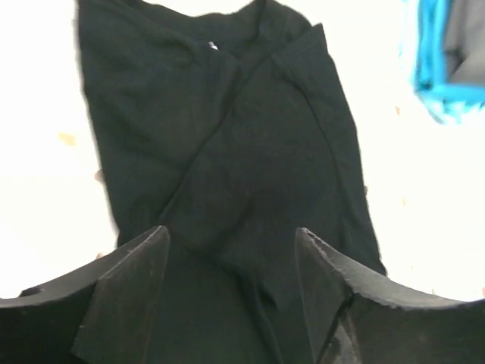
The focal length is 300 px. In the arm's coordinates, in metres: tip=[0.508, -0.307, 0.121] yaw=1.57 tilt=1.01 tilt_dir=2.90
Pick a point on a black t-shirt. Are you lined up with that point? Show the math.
Black t-shirt: pixel (223, 123)
Where the gripper would land if lowered straight down: (191, 228)
Error right in the image: about 0.026 m
Error up in the image: about 0.093 m
Image right, in the arm's axes = (cos(yaw), sin(yaw)) = (cos(1.57), sin(1.57)) = (0.001, 1.000)
Image up, in the arm's axes = (-sin(yaw), cos(yaw)) = (-1.000, 0.001)
Move = error right * image right + error up * image up = 0.026 * (0.001, 1.000) + 0.093 * (-1.000, 0.001) = (-0.093, 0.026) m
Goal = tip + move = (0.508, -0.307) + (-0.093, 0.026) = (0.415, -0.281) m
Length of the move = sqrt((-0.093)^2 + 0.026^2) = 0.097 m
Lined up (within 0.02 m)? 0.097 >= 0.02, so no
